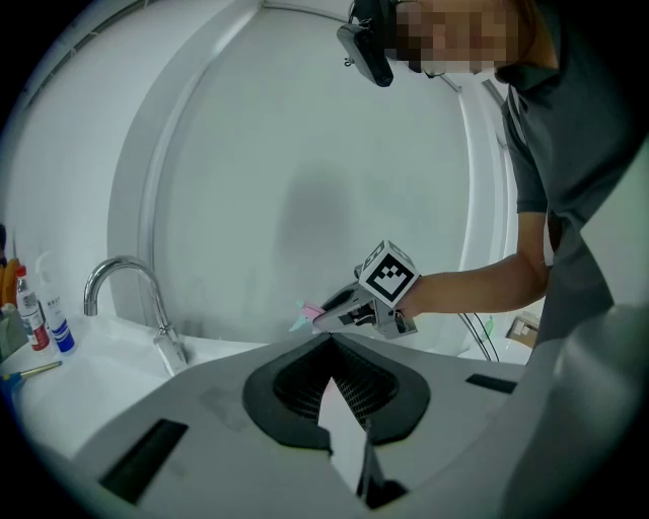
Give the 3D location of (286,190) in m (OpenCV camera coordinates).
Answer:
(-0.130, -0.226, 0.475)

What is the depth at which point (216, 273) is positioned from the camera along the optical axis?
458 mm

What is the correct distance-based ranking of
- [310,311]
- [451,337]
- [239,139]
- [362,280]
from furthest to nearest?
[451,337]
[239,139]
[310,311]
[362,280]

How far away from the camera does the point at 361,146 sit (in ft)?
1.667

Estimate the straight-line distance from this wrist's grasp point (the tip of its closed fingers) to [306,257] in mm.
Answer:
431

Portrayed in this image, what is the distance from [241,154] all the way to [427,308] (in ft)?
2.134

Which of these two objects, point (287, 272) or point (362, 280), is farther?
point (287, 272)

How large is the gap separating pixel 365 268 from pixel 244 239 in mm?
413

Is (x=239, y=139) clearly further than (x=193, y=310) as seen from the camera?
No

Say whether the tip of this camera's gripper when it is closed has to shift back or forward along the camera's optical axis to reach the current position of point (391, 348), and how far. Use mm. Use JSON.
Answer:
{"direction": "back", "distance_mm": 30}

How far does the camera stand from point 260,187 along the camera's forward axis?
1.481 feet

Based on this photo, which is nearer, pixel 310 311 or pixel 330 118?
pixel 310 311

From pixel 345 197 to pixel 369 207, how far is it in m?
0.105

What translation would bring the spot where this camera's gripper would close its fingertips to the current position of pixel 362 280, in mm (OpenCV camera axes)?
(45, -21, 104)

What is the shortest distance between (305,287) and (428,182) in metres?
0.740

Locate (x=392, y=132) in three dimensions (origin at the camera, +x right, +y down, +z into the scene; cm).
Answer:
(29.5, -55.3, 52.7)

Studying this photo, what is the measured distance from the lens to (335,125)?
1.540ft

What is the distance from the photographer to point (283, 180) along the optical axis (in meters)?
0.467

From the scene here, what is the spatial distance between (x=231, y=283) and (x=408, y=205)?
2.511 ft

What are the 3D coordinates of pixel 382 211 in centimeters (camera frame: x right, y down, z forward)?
(22.8, -18.6, 57.5)

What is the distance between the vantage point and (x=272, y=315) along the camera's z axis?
1.751 feet

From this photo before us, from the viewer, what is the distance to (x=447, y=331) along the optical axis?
31.82 inches

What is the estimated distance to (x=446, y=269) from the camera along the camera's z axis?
0.744 metres

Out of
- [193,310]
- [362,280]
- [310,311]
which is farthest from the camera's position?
[193,310]

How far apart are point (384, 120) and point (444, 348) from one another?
1.373m

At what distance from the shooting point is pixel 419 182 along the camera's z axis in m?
0.600

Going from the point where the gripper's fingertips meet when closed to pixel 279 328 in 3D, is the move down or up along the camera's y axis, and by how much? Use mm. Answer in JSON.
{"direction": "down", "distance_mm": 223}
